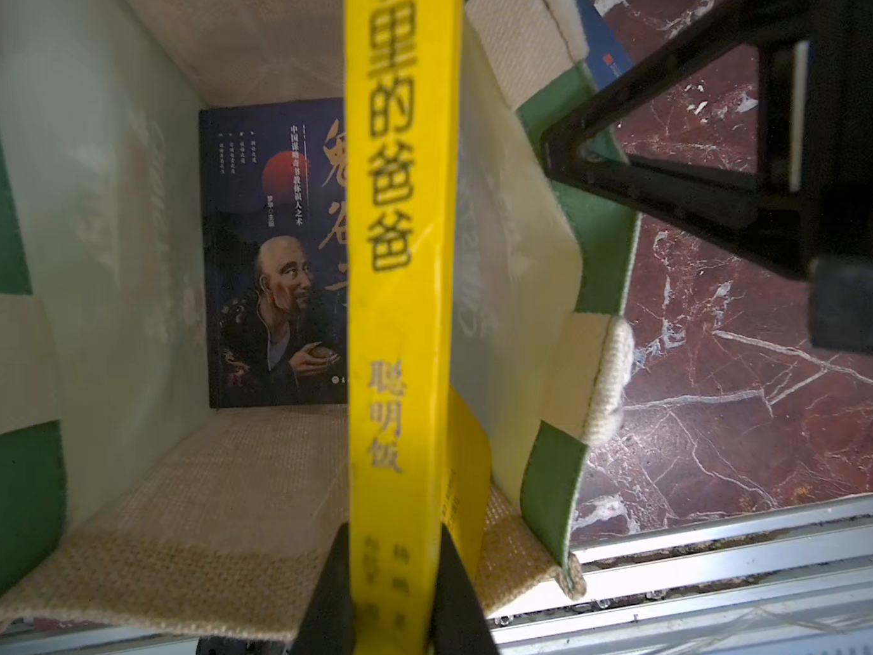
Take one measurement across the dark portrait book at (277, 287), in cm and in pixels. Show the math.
True span ≈ 20.4 cm
Opposite edges: (271, 104), (281, 404)
Span in pixels = √((281 − 271)² + (404 − 104)²) = 300 px
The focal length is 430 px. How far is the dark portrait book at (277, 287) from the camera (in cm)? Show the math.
Depth = focal length × true span ÷ span in pixels = 430 × 20.4 ÷ 300 = 29.2 cm
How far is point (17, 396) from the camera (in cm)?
15.2
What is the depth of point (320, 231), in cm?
31.0
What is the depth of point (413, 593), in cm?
6.8
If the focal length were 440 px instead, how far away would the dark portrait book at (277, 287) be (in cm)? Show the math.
Depth = focal length × true span ÷ span in pixels = 440 × 20.4 ÷ 300 = 29.9 cm
